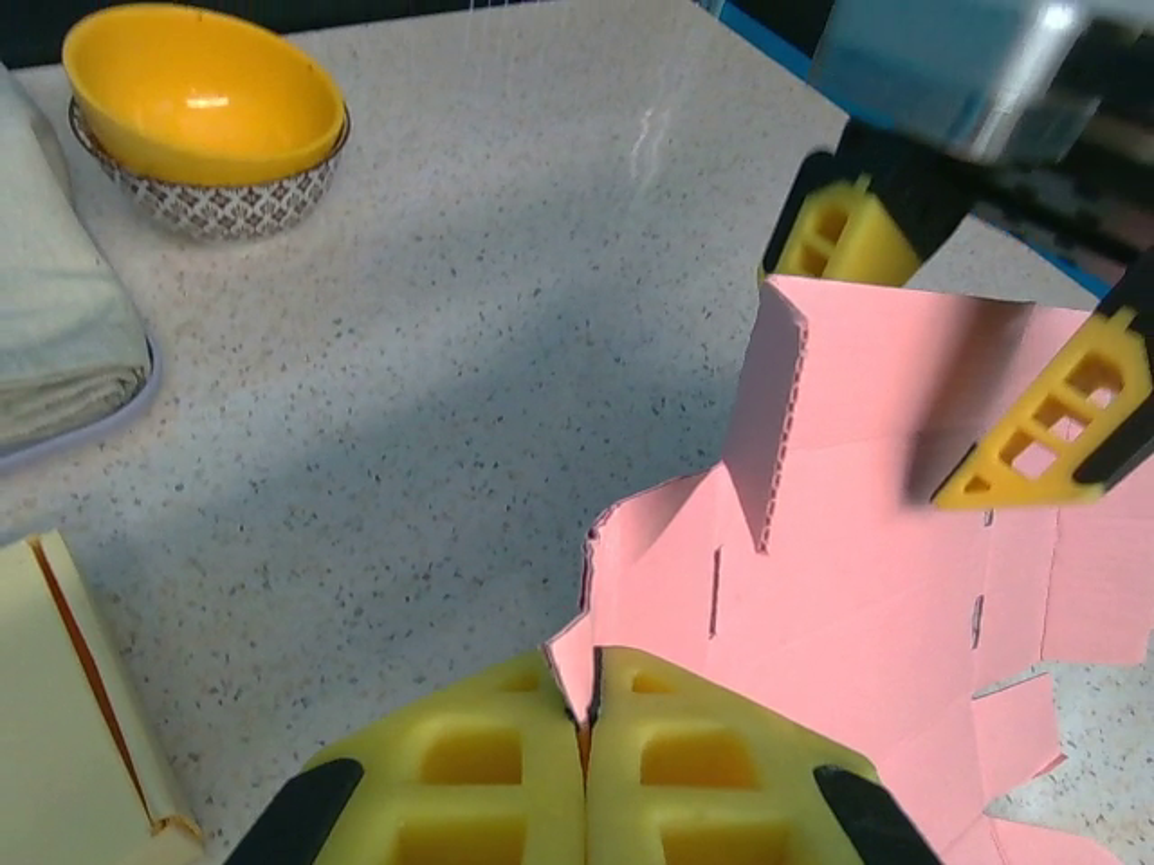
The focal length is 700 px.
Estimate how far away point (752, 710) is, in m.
0.072
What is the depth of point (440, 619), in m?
0.274
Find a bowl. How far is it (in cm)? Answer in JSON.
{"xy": [208, 109], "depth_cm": 34.4}
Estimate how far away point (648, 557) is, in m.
0.124
